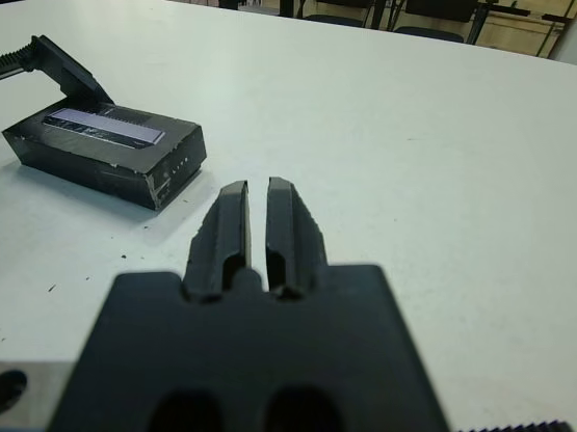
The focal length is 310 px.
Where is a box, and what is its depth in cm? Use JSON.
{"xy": [136, 156], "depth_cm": 16.9}
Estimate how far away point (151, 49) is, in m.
0.405
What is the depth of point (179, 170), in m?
0.183
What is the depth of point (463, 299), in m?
0.139
